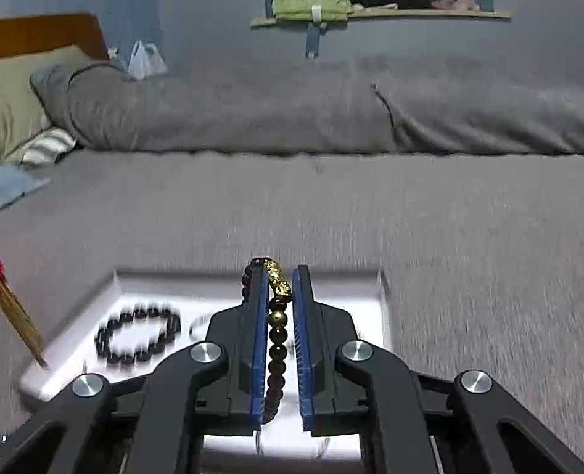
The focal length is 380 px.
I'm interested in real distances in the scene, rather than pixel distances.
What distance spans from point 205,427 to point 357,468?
0.517 ft

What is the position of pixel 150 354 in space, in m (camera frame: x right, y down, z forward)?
(-0.123, 0.107, 0.312)

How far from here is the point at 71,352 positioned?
1.026 feet

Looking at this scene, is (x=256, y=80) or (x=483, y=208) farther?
(x=256, y=80)

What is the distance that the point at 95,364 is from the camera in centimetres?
30.1

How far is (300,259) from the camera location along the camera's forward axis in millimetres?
435

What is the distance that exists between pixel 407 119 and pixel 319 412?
71.4 centimetres

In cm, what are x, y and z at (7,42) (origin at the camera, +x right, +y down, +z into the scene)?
(-112.4, -72.5, 103.2)

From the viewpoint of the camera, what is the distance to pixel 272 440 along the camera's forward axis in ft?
0.742

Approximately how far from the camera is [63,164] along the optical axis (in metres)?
0.928

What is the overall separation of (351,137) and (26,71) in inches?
44.76

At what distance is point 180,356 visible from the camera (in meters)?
0.079

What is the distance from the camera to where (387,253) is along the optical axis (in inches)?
16.61

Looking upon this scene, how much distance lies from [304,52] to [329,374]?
233.4 cm

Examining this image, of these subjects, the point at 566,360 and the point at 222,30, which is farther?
the point at 222,30

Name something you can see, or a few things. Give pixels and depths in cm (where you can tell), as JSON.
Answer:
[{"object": "tray", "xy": [374, 295], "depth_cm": 34.8}, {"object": "black bead bracelet", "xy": [138, 333]}, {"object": "dark beaded bracelet", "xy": [275, 338]}]

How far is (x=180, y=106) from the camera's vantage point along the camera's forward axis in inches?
36.83

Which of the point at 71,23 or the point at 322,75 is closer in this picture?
the point at 322,75
